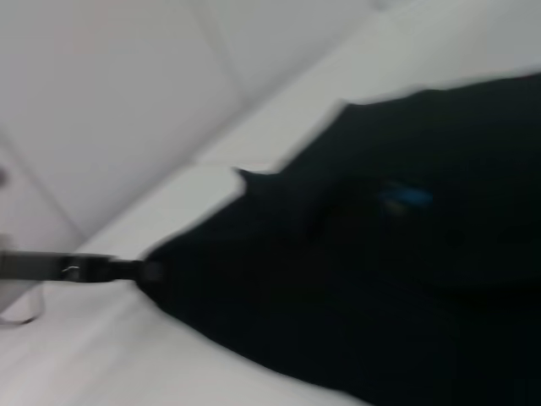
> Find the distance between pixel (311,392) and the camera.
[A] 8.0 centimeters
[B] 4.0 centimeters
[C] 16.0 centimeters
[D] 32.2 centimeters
D
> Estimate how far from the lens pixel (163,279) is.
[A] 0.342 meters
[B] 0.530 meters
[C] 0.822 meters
B
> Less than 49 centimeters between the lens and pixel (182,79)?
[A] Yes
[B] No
B
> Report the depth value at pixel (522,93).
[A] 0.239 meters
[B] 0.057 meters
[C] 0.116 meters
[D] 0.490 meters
D
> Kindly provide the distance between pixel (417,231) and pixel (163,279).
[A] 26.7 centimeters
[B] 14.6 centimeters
A
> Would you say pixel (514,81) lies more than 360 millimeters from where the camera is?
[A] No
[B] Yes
B
